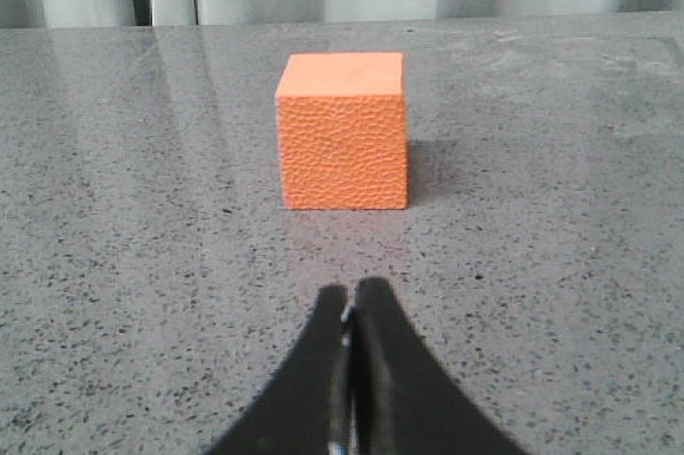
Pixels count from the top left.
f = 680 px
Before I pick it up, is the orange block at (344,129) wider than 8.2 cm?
nope

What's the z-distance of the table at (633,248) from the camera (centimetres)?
29.5 cm

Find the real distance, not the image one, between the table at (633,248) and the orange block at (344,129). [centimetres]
13.6 cm

